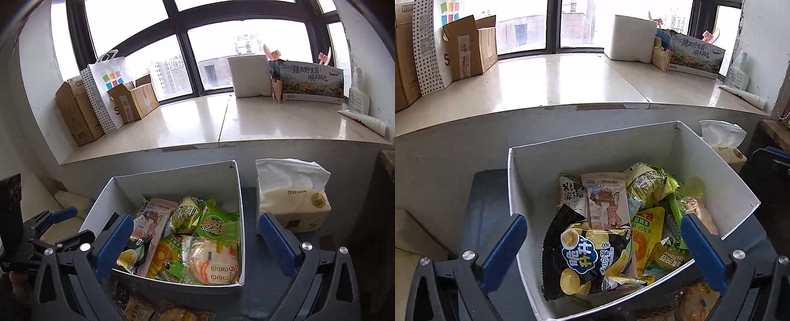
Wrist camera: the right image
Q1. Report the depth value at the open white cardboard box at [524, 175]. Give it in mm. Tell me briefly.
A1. I'd estimate 264 mm.

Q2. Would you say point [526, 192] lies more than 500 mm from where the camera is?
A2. no

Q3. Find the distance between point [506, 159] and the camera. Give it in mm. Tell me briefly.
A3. The depth is 354 mm.

